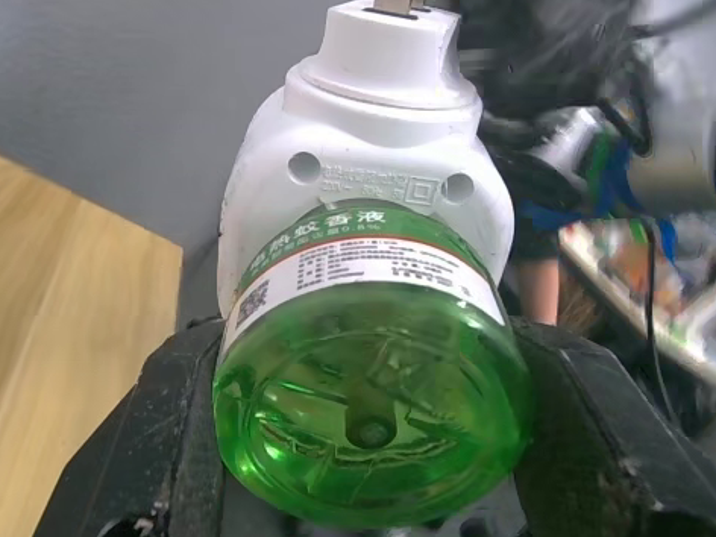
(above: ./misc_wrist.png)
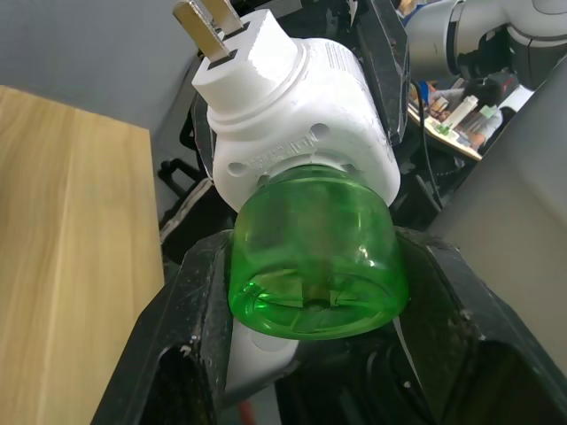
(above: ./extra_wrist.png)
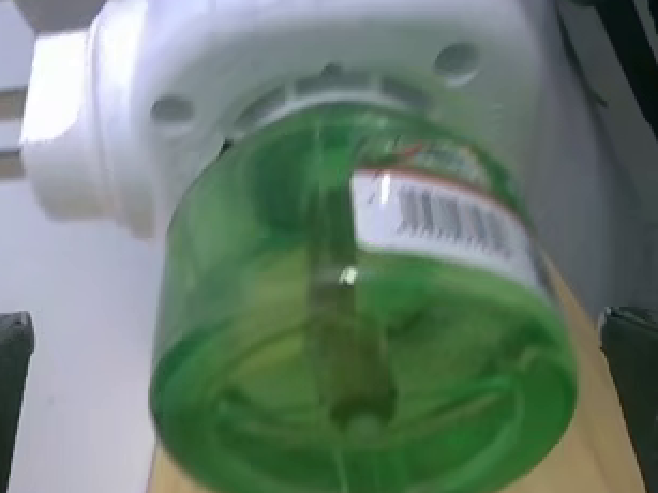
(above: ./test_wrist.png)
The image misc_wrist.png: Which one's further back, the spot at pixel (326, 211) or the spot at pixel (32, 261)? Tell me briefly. The spot at pixel (32, 261) is further.
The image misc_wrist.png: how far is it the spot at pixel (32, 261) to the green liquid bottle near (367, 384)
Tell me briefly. I'd say 421 millimeters.
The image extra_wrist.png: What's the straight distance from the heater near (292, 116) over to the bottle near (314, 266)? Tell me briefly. Estimated: 37 millimeters.
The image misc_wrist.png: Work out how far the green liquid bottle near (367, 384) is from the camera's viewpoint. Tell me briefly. 76 millimeters.
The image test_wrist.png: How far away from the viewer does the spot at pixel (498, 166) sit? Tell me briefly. It's roughly 99 millimeters from the lens.
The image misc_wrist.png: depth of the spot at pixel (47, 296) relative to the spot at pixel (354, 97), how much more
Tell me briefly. Around 307 millimeters, I think.
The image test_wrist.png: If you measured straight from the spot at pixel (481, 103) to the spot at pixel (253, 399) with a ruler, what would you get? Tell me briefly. roughly 51 millimeters
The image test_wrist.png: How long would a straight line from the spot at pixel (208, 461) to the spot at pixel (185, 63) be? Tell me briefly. My estimate is 48 millimeters.
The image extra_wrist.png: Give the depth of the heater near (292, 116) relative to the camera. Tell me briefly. It's roughly 86 millimeters from the lens.
